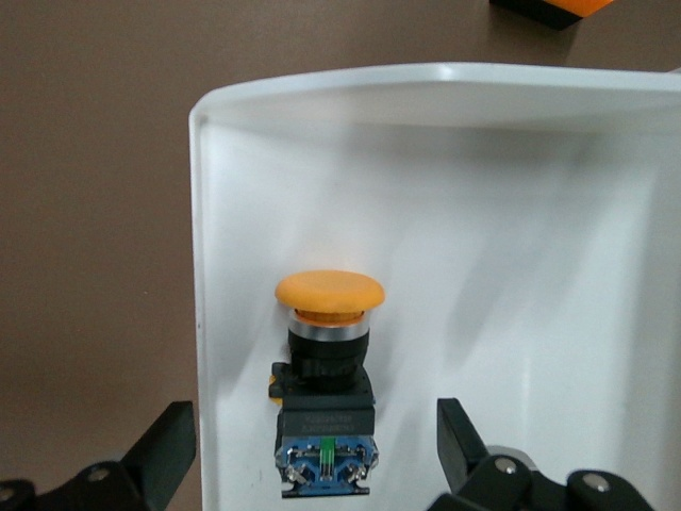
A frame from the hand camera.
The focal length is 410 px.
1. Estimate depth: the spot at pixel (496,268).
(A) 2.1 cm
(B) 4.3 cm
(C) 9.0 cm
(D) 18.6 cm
(D)
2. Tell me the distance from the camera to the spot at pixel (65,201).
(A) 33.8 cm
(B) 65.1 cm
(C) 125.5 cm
(A)
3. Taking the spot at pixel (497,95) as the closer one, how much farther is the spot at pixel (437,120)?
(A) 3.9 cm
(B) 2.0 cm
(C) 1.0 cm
(A)
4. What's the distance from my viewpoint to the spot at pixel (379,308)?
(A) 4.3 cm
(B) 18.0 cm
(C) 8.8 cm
(B)
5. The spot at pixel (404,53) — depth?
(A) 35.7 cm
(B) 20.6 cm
(A)
